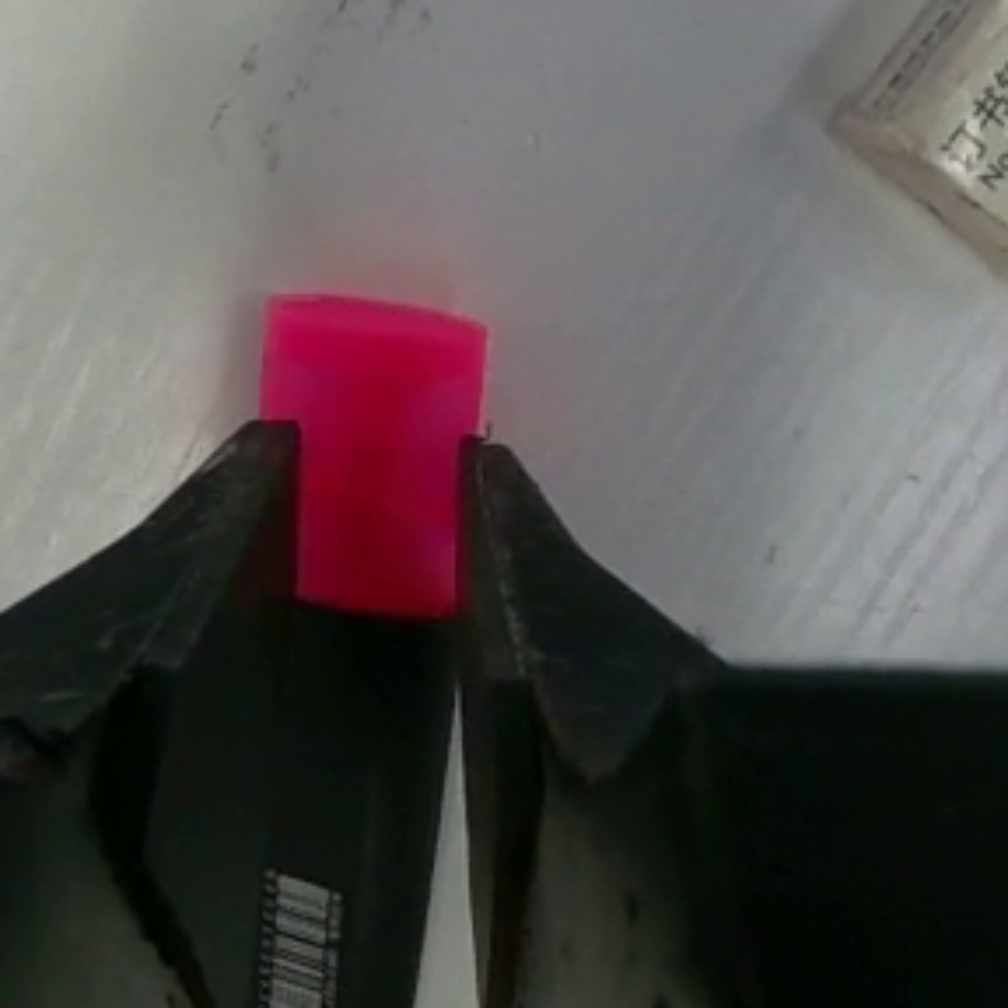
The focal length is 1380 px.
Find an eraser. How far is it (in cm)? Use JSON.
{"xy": [376, 379], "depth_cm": 14.7}
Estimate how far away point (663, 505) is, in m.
0.165
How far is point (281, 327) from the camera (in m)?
0.151
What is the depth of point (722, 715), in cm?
3.5
